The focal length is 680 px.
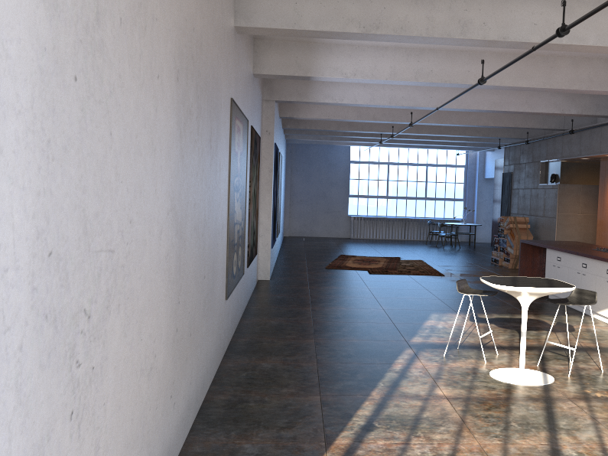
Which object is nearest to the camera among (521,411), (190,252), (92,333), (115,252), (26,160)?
(26,160)

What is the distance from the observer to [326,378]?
6.40 m

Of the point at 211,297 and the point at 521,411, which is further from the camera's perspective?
the point at 211,297

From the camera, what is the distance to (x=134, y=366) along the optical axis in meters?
3.19

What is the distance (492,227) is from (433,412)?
19819 millimetres

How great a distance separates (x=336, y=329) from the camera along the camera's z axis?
28.5 ft

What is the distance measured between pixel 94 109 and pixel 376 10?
5342 millimetres

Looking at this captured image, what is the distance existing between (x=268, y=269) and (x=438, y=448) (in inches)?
347

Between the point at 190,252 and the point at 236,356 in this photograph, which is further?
the point at 236,356

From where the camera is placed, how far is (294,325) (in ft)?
29.1

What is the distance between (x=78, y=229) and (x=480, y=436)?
11.9ft

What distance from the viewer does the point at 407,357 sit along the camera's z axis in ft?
23.8

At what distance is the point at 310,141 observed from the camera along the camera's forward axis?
24502 millimetres

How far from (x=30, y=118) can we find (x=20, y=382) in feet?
2.34

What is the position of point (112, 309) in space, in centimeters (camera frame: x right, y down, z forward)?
(-77, 33, 278)

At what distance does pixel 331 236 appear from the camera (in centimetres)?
2629

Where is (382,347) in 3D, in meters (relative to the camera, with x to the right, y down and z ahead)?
(0.90, 1.37, 7.71)

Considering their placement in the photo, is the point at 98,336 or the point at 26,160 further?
the point at 98,336

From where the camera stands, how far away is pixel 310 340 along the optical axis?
26.4 ft

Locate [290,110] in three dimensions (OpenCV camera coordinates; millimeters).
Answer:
(-317, -2741, 15887)

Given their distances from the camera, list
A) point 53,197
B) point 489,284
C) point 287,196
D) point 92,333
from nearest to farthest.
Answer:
point 53,197
point 92,333
point 489,284
point 287,196

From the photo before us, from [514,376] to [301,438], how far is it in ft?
8.90

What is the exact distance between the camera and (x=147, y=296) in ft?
11.2
